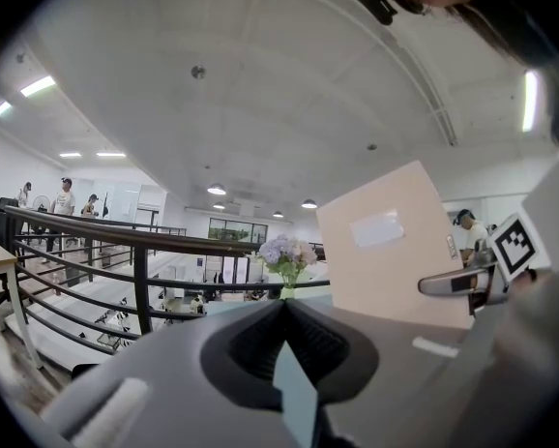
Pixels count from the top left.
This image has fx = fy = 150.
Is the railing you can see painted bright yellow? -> No, it's dark.
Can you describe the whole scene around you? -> I'm above a grey surface holding a bunch of flowers and a pale beige panel or box with a whitish label, and black gripper parts are in front of me. Behind it a dark railing looks over a lower level of a bright, white-walled room. A few people are standing in the background, and there are lights on the ceiling.
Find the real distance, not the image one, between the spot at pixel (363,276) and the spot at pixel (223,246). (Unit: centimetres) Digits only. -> 56.7
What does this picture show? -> It shows a fisheye view of a grey surface with flowers and a pale upright panel or box on it, next to a dark railing in a large white-walled room with people in the background.
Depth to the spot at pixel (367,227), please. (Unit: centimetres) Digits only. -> 25.2
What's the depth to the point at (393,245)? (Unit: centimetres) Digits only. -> 21.5
